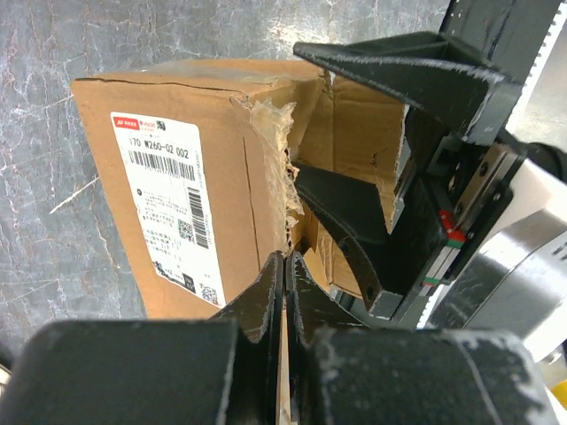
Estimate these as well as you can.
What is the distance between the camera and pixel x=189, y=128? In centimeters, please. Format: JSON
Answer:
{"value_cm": 17.1}
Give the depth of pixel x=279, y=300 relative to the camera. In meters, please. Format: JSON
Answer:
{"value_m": 0.094}
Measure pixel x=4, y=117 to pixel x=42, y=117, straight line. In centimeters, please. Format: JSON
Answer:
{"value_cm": 3.2}
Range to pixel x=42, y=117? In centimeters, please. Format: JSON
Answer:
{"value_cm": 32.7}
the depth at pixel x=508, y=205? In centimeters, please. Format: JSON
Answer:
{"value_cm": 13.1}
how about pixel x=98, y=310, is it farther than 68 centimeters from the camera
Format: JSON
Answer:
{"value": false}
